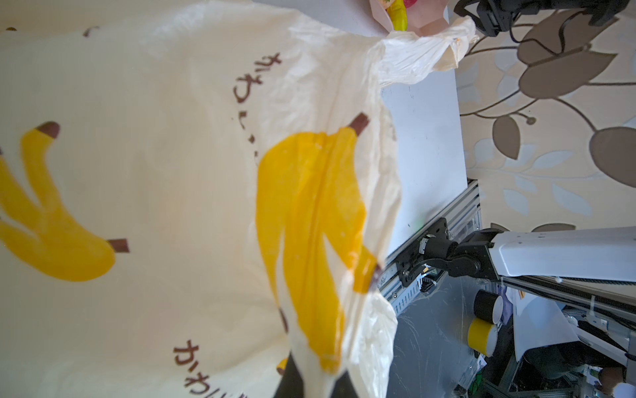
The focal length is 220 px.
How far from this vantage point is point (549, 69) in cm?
48.3

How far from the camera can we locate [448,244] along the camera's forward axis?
1.484ft

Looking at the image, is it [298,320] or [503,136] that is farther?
[503,136]

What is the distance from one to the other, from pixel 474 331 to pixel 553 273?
476 millimetres

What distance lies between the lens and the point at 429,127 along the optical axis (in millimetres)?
510

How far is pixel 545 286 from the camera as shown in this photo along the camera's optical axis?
0.602 m

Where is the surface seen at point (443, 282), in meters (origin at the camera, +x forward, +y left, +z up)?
(0.581, -0.330, -0.206)

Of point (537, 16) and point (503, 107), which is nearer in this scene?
point (537, 16)

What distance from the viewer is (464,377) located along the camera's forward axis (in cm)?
67.8

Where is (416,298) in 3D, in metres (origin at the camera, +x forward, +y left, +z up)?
(0.514, -0.230, -0.216)

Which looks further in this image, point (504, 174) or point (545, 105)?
point (504, 174)

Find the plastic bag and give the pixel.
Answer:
(155, 206)

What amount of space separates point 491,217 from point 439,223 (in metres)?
0.275

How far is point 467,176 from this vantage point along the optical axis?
687 mm

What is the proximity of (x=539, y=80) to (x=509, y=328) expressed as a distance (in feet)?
2.722

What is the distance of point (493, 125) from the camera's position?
0.594 m

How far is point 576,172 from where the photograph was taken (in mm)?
506

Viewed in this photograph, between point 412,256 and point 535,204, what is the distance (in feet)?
1.303
